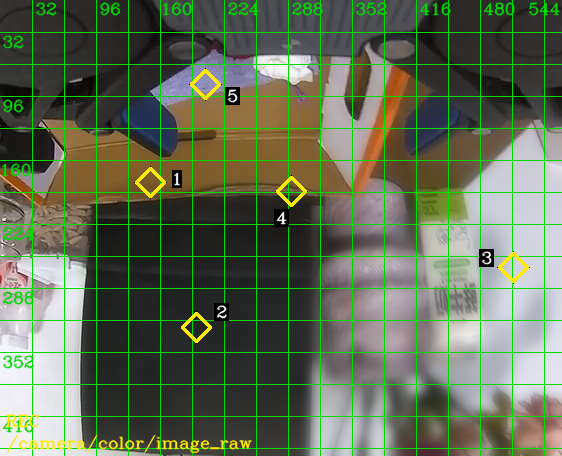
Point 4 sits 328 mm from the camera.
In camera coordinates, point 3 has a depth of 542 mm.
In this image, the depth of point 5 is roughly 274 mm.
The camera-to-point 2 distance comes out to 365 mm.
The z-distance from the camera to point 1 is 333 mm.
